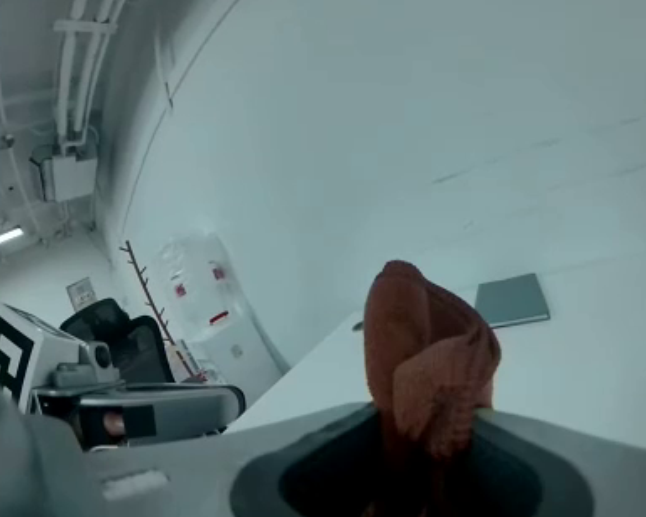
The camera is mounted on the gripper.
Q: Give the depth of point (276, 120) relative to the camera. A rough figure will do.
A: Somewhere near 934 mm.
Q: How far away does point (549, 148) sit from the point where this was shot? A rough figure will do.
A: Roughly 412 mm from the viewpoint.
Q: Can you tell how much farther the camera is from point (494, 156) than from point (235, 408)? A rough figure will do.
A: Point (494, 156) is 335 mm farther back.
Q: Which one is less deep in the scene, point (470, 182) or point (395, 395)?
A: I'd say point (395, 395).
Q: Find the depth of point (561, 198). A rough figure will do.
A: It's about 419 mm away.
